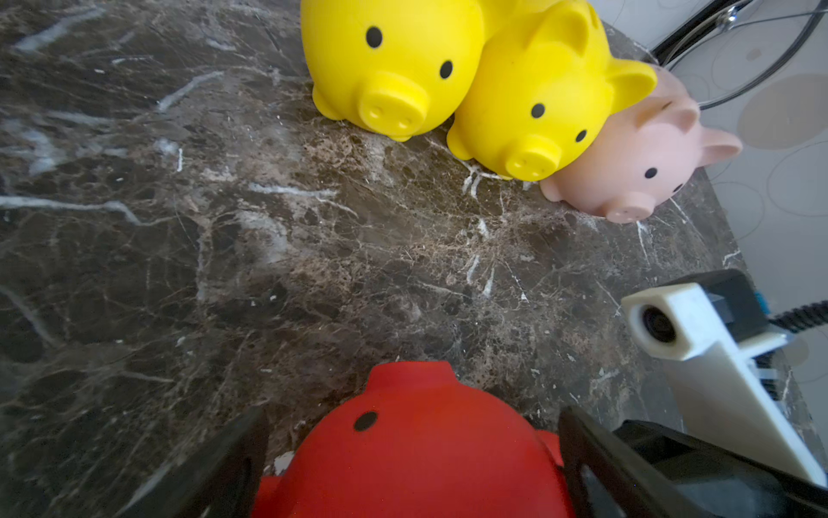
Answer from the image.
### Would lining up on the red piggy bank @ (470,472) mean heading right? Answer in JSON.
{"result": true}

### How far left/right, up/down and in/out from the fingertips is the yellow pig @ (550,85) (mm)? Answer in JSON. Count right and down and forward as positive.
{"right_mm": 78, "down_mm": -96, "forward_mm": 123}

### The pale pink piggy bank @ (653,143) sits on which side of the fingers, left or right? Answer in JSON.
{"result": "right"}

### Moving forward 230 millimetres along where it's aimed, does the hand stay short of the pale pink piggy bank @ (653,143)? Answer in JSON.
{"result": false}

